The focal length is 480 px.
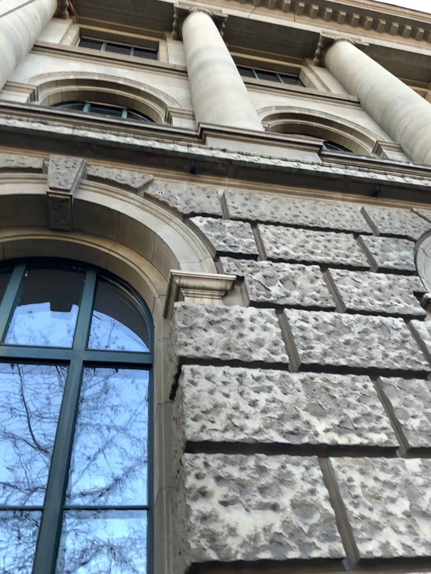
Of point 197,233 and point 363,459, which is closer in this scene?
point 363,459

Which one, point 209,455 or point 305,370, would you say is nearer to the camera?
point 209,455

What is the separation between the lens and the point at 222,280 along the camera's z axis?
10.3ft

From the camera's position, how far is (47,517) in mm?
2457

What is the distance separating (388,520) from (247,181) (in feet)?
10.0

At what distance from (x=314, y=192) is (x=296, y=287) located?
4.93 feet

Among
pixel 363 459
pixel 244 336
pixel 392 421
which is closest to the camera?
pixel 363 459

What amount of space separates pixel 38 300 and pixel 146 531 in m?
2.59

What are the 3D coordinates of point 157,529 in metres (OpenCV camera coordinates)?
(-0.27, 1.17, 2.26)

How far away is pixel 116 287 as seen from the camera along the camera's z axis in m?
4.24

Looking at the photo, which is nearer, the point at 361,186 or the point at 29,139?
the point at 29,139

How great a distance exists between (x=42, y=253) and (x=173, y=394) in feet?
6.25

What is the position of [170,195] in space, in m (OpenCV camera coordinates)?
(-0.36, -0.71, 3.90)

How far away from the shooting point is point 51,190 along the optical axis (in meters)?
3.72

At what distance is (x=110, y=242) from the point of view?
12.4ft

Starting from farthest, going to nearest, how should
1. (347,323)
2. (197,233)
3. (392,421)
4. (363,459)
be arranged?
(197,233) → (347,323) → (392,421) → (363,459)

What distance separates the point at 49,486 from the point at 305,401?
56.2 inches

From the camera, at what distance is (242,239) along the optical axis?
3.57 metres

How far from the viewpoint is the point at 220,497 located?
197 centimetres

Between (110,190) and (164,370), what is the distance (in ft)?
5.52

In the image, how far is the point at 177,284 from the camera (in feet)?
10.2

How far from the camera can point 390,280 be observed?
3490 mm

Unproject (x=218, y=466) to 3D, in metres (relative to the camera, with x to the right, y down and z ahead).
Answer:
(0.01, 0.80, 2.07)
